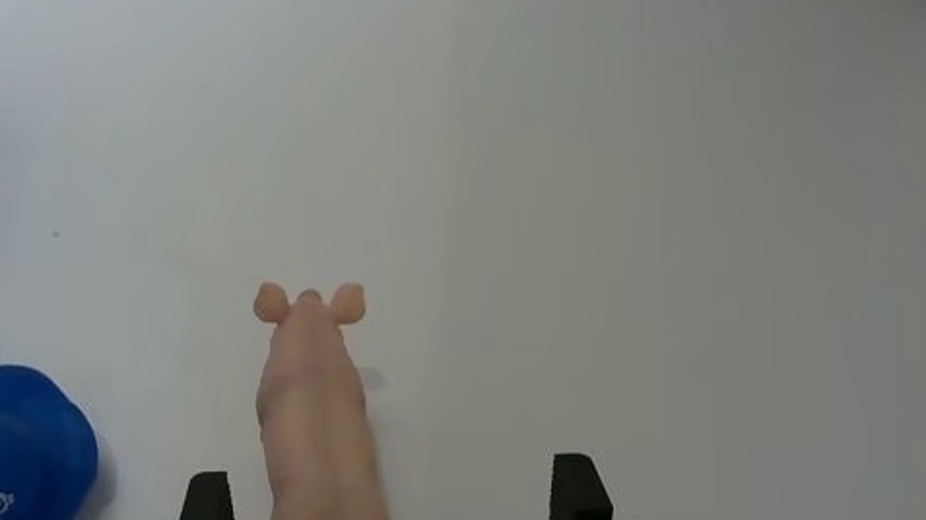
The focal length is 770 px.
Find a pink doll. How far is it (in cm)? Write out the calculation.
Position in the image: (317, 447)
Edge pixels: (265, 458), (375, 450)
Size in the image = √((375 − 265)² + (458 − 450)²) = 110 px
Physical size ≈ 2.7 cm
Depth = focal length × physical size ÷ size in the image = 770 × 2.7 ÷ 110 = 18.9 cm
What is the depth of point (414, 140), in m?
0.319
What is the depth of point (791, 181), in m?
0.329
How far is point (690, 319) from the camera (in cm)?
27.9
